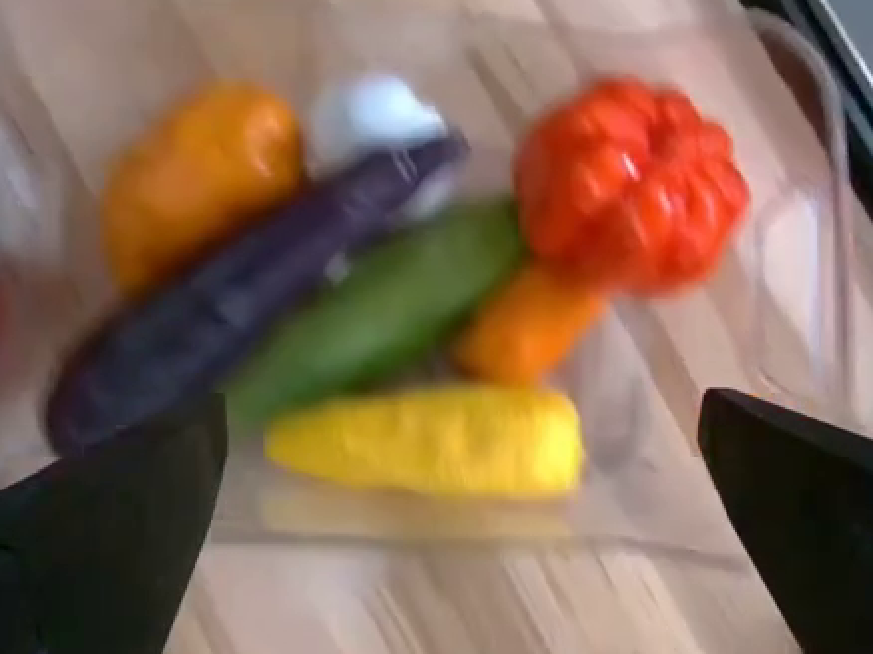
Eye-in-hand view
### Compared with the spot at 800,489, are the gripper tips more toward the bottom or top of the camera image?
top

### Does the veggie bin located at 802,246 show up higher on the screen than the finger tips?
yes

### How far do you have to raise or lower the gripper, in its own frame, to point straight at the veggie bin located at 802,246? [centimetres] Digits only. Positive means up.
-2.6

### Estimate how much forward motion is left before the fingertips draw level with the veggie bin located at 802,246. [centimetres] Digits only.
20.9

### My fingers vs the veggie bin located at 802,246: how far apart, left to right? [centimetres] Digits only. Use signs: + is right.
17.8

